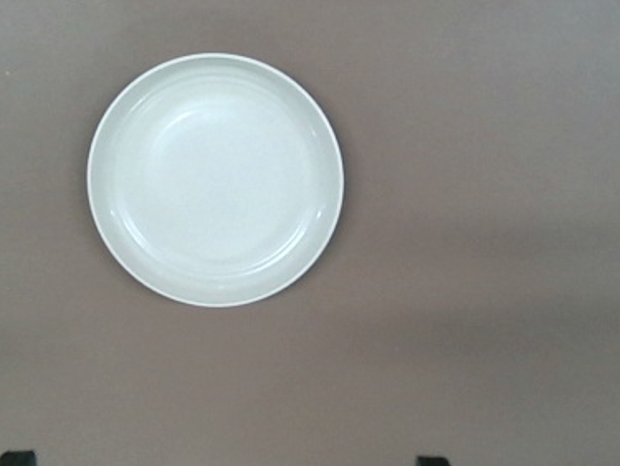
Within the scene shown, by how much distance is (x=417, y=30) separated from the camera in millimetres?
503

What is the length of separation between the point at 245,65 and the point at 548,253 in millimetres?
296

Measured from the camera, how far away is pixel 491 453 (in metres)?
0.586

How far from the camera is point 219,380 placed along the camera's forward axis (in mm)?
552

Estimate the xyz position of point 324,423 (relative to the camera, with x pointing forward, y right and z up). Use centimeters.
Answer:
(56.8, 1.3, -16.9)

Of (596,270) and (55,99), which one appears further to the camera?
(596,270)

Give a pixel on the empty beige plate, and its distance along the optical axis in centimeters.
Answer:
(214,179), 51.0 centimeters

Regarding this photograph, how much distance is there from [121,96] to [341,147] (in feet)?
0.575

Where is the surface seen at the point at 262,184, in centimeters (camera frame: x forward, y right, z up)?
(51.4, -3.9, 3.9)

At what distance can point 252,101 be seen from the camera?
1.629 ft

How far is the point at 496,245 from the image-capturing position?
0.545m

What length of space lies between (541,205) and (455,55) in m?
0.144

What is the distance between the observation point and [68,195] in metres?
0.508

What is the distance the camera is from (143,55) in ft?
1.605

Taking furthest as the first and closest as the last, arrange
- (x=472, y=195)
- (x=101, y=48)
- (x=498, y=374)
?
(x=498, y=374)
(x=472, y=195)
(x=101, y=48)

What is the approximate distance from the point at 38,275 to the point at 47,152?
10.3 centimetres

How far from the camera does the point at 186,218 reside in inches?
20.27

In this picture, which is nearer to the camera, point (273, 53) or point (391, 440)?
point (273, 53)
